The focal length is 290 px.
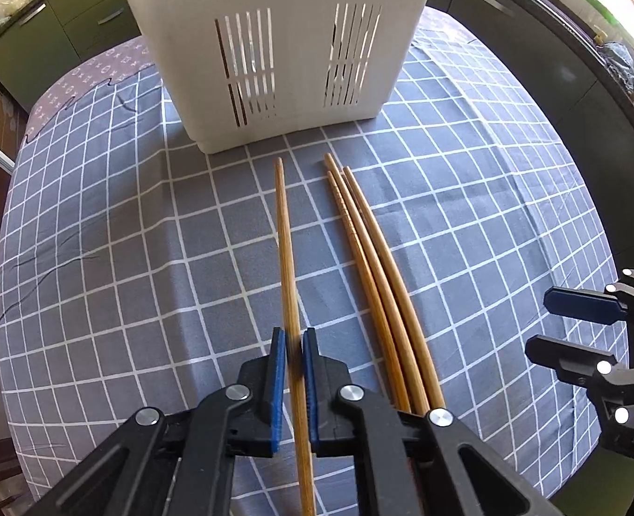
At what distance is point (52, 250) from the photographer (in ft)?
0.47

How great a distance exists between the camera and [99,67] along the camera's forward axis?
0.666ft

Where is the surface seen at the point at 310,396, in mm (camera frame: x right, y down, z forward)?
(-1, 42, 81)

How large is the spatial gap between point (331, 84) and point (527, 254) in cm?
17.9

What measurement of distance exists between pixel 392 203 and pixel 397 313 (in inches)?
2.67

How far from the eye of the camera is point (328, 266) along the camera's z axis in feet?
0.52

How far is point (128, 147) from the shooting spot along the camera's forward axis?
0.560 feet

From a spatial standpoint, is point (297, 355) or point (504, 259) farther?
point (504, 259)

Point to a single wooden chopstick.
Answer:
[288, 260]

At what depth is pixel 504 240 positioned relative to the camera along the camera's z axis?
17.4 cm

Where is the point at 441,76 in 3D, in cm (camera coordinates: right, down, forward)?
(12.4, -17.4, 21.9)

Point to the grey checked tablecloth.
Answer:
(108, 241)

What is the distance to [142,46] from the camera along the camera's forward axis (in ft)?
0.70

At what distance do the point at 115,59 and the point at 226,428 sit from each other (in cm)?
36.9

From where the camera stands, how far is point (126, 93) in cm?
18.8

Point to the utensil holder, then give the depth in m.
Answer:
(276, 45), 0.106 m

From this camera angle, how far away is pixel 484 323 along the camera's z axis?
0.510ft

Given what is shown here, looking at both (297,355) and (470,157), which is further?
(470,157)

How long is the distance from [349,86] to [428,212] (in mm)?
92

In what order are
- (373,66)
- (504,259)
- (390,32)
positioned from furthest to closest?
(504,259) > (373,66) > (390,32)
